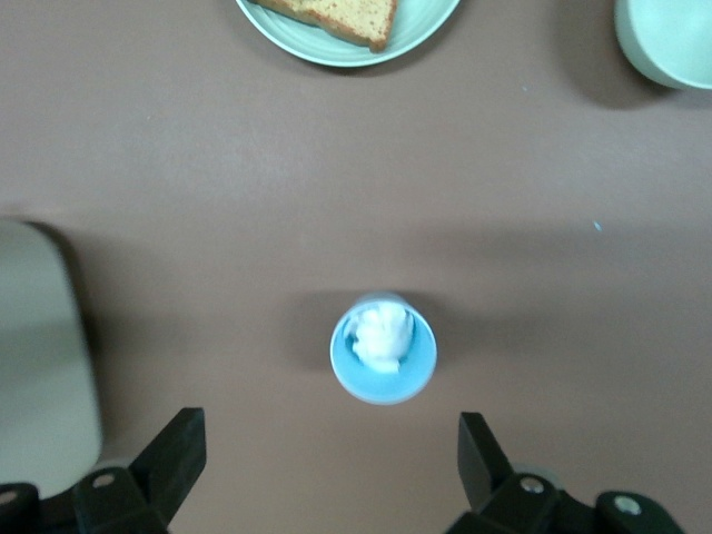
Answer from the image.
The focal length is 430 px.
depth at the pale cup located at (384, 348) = 35.2 cm.
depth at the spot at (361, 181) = 37.1 cm.
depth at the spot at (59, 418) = 34.7 cm.
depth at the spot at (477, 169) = 36.7 cm.
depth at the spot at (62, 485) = 35.6 cm.
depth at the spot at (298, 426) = 41.3 cm.
